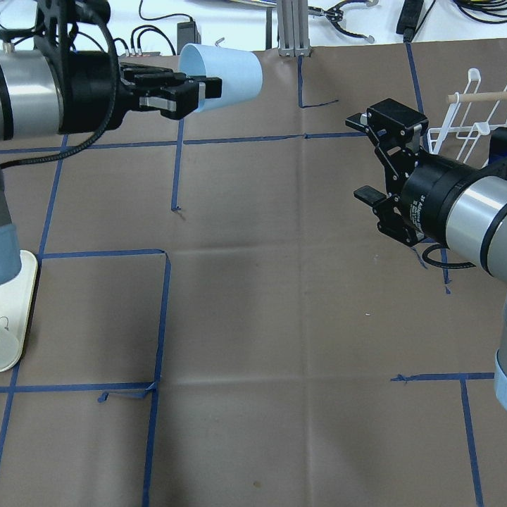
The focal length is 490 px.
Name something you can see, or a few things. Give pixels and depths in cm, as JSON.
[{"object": "black power strip", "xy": [409, 14], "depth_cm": 119.5}, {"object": "aluminium frame post", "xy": [292, 31], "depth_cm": 100.6}]
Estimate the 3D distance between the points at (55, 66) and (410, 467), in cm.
67.9
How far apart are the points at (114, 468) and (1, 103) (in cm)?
56.7
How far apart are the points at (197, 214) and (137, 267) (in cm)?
14.6
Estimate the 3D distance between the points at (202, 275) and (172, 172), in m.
0.234
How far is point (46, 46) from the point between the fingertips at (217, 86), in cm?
18.7
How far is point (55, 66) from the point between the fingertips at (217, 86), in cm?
18.8
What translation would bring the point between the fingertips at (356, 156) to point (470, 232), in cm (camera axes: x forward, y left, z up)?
-16.8, -7.0, -9.4
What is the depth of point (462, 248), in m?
0.415
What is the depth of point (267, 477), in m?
0.734
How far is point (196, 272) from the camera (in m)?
0.873
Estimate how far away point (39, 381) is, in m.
0.809
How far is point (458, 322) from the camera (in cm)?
81.0
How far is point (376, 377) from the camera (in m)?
0.780
